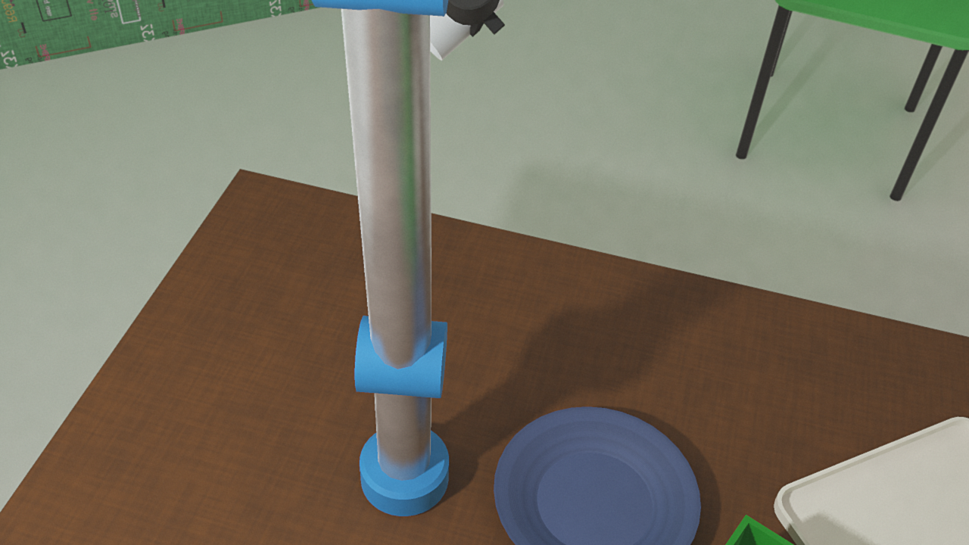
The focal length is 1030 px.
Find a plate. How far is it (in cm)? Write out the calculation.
Pixel: (595, 483)
Opposite edges: (495, 475), (694, 475)
Size in pixels = 694 − 495 = 199 px
True size ≈ 17.5 cm
Depth = focal length × true size ÷ size in pixels = 1030 × 17.5 ÷ 199 = 90.6 cm
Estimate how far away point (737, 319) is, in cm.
106.0
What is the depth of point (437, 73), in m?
2.766
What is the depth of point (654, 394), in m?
0.989
